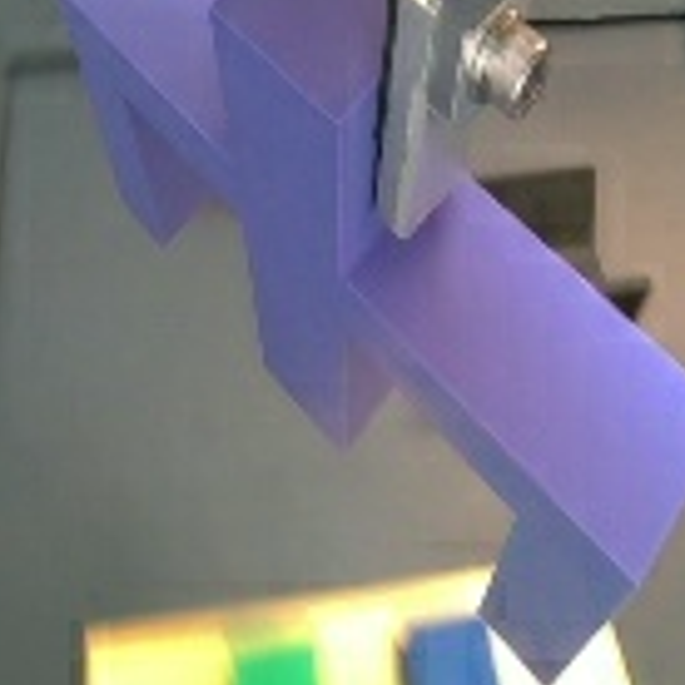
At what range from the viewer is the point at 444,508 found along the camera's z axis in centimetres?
44.2

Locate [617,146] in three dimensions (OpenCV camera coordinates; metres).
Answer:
(0.201, -0.108, 0.575)

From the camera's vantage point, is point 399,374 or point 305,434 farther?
point 305,434

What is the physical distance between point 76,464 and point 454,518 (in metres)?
0.212

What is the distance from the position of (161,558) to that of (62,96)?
28.3 centimetres

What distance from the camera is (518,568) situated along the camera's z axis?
0.178 meters

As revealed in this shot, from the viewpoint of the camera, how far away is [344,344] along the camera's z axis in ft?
0.607

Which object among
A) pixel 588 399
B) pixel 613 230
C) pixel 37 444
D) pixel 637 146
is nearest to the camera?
pixel 588 399

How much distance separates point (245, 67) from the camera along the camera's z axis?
0.474 feet

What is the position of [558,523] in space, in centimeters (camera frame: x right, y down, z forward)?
(4.0, 2.5, 15.0)

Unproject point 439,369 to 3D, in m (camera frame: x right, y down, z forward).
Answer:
(0.019, 0.004, 0.156)

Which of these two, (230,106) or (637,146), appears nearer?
(230,106)

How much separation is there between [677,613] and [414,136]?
0.363 metres

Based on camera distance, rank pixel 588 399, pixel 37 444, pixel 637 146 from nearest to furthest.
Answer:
pixel 588 399, pixel 37 444, pixel 637 146

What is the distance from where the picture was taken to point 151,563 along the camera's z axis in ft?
1.359

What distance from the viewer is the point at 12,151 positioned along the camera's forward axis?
52.7 cm

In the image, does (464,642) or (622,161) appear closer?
(464,642)

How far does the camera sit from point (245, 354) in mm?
474

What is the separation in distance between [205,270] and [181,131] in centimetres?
31.4

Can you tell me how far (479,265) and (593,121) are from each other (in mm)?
463

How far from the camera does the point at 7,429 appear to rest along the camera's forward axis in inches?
17.28

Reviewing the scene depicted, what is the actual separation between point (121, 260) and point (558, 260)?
383 mm

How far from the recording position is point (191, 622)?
1.320ft
